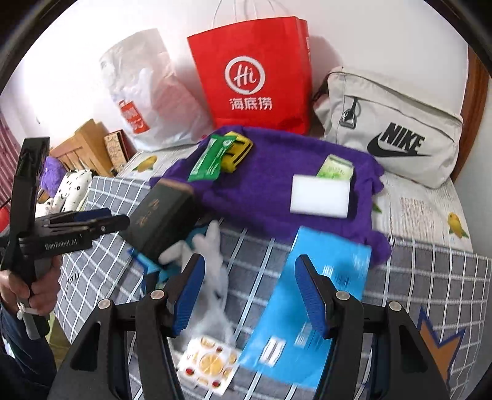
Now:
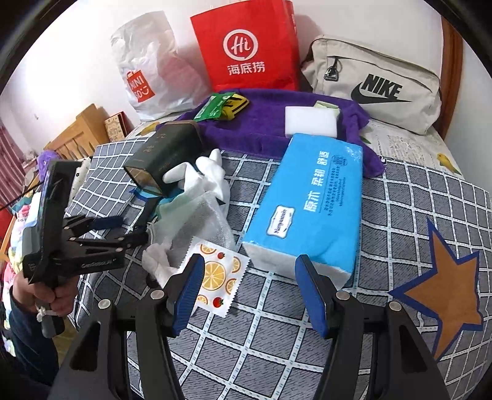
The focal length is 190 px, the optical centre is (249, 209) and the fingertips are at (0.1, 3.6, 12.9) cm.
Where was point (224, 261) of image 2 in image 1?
[222, 354]
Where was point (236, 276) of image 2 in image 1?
[232, 366]
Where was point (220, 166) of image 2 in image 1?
[218, 251]
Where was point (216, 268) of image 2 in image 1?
[215, 359]
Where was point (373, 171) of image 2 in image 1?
[379, 258]
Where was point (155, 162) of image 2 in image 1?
[149, 240]
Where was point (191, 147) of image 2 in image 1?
[187, 216]
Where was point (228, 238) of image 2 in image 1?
[227, 334]
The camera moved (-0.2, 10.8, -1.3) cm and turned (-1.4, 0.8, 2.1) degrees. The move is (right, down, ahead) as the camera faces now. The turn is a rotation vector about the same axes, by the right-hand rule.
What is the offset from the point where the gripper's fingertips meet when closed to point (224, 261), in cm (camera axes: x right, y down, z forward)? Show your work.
Match in image 1: (222, 354)
Lens distortion: too large to triangulate
Depth ≈ 17.9 cm
Right of the camera ≈ -2.5 cm
Down from the camera ≈ 5.1 cm
Offset = (right, down, depth) - fingertips = (-2.5, 5.1, 17.9) - (0.1, 3.6, 12.9) = (-2.6, 1.5, 5.0) cm
Between the fingers? no
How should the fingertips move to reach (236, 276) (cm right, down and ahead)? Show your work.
Match in image 1: (232, 366)
Lens distortion: too large to triangulate
Depth ≈ 17.3 cm
Right of the camera ≈ -1.3 cm
Down from the camera ≈ 6.4 cm
Offset = (right, down, depth) - fingertips = (-1.3, 6.4, 17.3) - (0.1, 3.6, 12.9) = (-1.4, 2.8, 4.4) cm
Between the fingers? no
